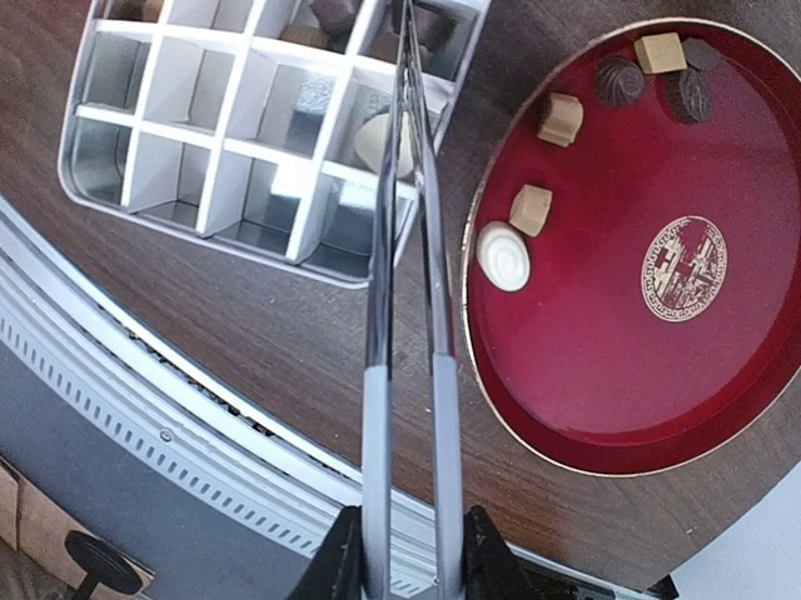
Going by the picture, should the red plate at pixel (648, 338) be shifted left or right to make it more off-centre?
right
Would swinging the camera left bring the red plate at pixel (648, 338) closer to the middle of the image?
no
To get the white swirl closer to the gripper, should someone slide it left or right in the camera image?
left
